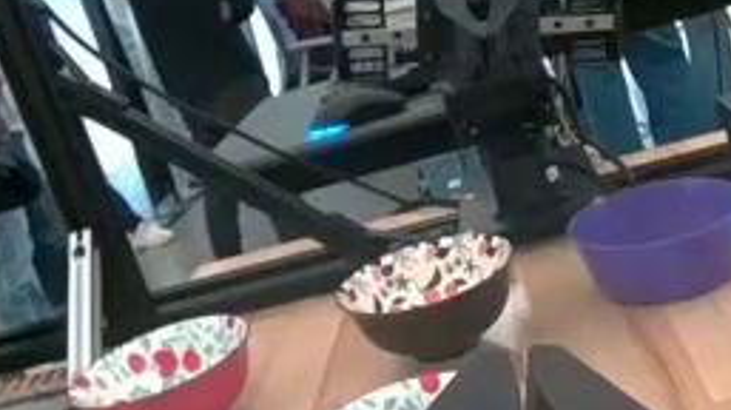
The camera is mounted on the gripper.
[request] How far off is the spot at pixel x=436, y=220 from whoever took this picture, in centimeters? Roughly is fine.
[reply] 82
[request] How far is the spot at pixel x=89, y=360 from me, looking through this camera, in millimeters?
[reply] 739
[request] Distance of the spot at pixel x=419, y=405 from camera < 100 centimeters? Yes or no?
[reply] yes
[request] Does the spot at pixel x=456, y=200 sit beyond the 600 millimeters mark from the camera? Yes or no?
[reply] yes
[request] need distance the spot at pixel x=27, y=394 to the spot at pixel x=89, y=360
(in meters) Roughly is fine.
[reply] 0.10
